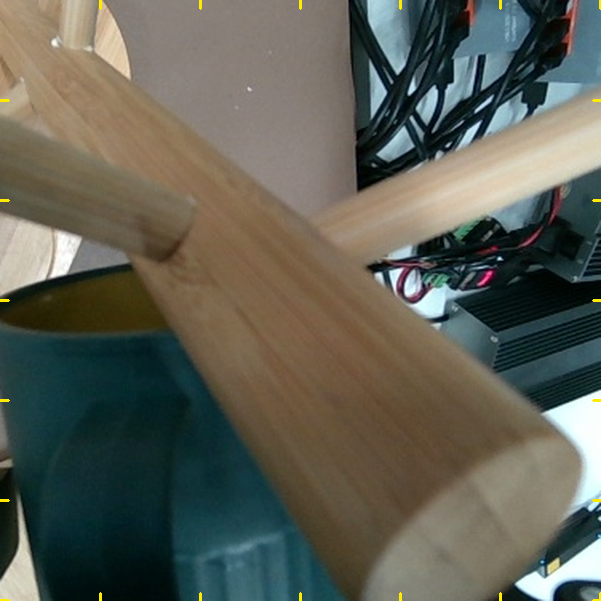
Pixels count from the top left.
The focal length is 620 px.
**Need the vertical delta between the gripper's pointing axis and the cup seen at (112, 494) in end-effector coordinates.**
36 mm up.

